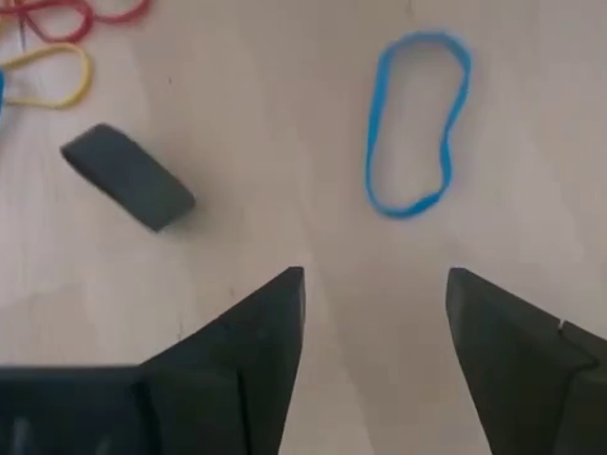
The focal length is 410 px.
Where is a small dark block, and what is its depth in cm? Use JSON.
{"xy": [103, 153], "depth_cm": 15.1}
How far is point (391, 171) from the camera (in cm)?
15.4
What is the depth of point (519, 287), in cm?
14.2
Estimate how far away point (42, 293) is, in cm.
16.7
